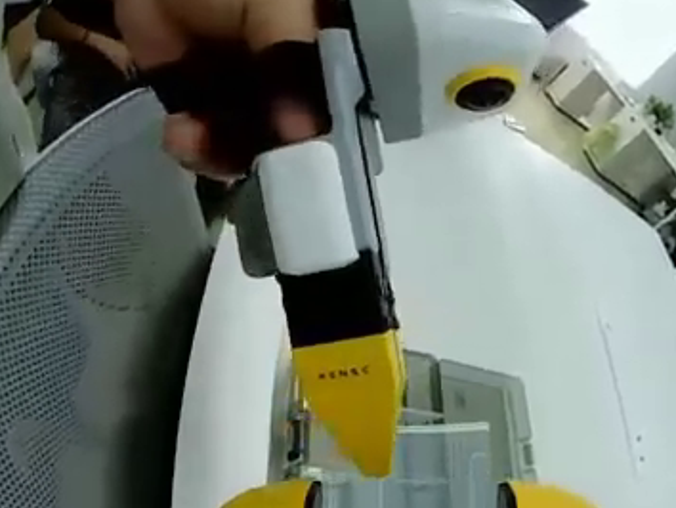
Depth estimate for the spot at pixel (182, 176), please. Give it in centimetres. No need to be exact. Maybe 29 cm.
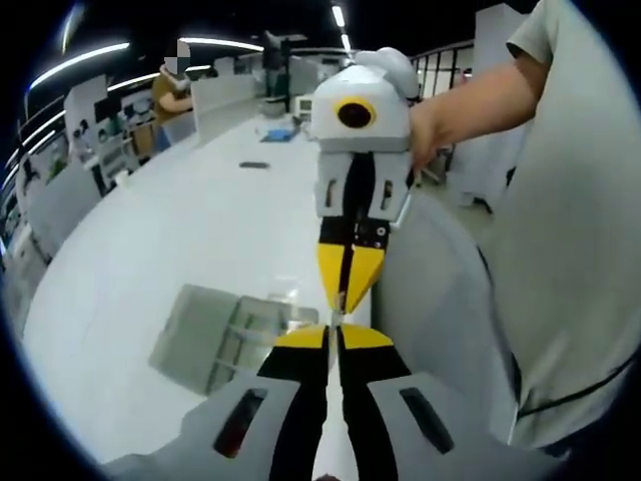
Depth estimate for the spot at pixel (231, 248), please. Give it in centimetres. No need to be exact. Maybe 41 cm.
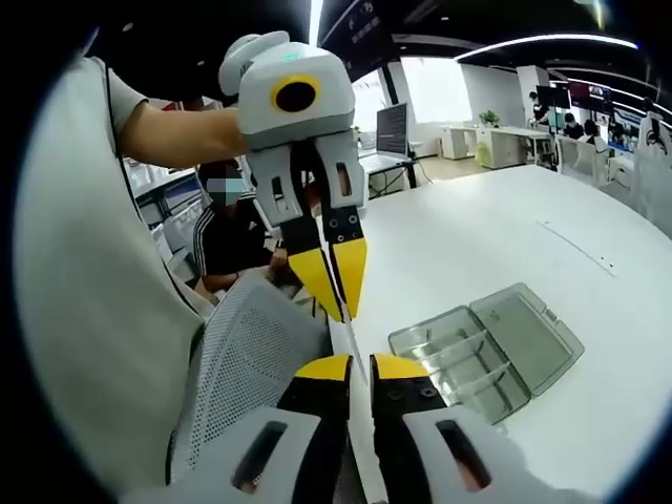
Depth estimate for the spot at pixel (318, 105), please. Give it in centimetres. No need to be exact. Maybe 11 cm.
